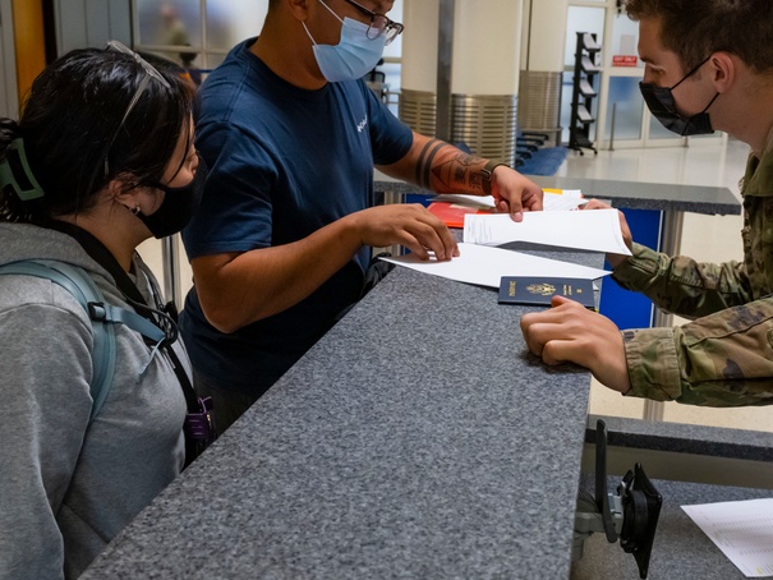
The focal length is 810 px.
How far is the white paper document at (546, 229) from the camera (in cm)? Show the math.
Opposite edges: (463, 222), (622, 232)
True size ≈ 29.0 cm
Apparent size = √((622 - 463)² + (232 - 222)²) = 159 px
Distance = focal length · true size / apparent size = 810 · 29.0 / 159 = 147.7 cm
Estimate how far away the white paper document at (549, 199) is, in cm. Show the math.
Opposite edges: (432, 200), (585, 200)
True size ≈ 34.2 cm
Apparent size = 585 - 432 = 153 px
Distance = focal length · true size / apparent size = 810 · 34.2 / 153 = 181.1 cm
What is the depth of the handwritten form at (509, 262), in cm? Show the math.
Opposite edges: (383, 259), (608, 274)
True size ≈ 34.8 cm
Apparent size = √((608 - 383)² + (274 - 259)²) = 225 px
Distance = focal length · true size / apparent size = 810 · 34.8 / 225 = 125.3 cm
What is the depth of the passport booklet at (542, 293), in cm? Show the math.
Opposite edges: (498, 289), (599, 294)
True size ≈ 13.9 cm
Apparent size = √((599 - 498)² + (294 - 289)²) = 101 px
Distance = focal length · true size / apparent size = 810 · 13.9 / 101 = 111.5 cm
